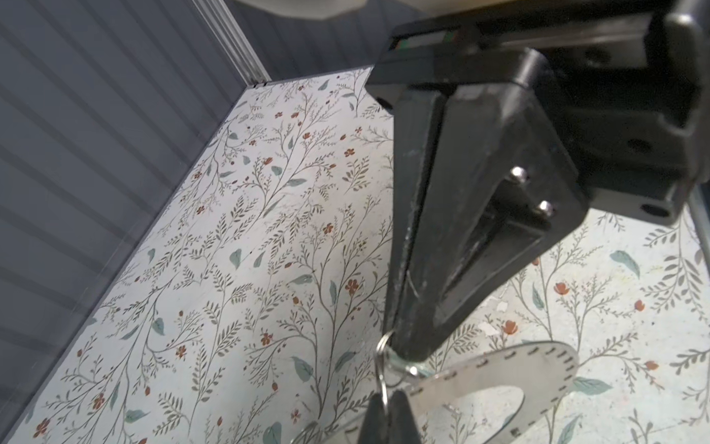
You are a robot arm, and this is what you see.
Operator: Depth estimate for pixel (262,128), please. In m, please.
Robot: Maybe 0.647m.
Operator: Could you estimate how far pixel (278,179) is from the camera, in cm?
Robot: Maybe 54.0cm.
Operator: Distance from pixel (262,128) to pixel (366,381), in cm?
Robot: My estimate is 48.1cm.
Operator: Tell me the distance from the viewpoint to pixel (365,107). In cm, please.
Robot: Pixel (365,107) sits about 56.2cm away.
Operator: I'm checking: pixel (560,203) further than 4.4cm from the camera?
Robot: yep
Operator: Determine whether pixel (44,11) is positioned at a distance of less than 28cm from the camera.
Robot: nope
